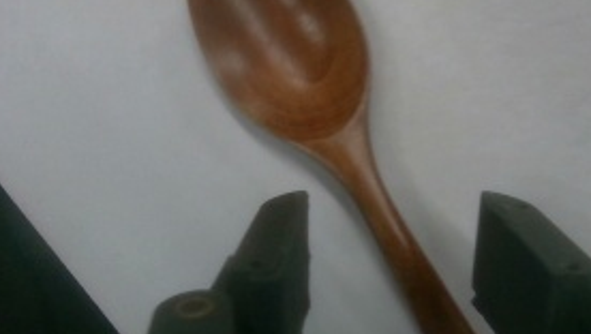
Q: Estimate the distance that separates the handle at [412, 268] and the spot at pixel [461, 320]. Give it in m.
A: About 0.018 m.
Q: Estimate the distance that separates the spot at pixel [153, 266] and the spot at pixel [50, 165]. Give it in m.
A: About 0.045 m.
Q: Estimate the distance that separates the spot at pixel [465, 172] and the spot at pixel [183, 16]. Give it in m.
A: About 0.096 m.
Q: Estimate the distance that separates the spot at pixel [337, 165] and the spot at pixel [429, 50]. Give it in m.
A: About 0.043 m.
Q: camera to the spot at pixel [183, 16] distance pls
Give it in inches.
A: About 5.9 in.
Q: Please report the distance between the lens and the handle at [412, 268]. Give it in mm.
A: About 121 mm.
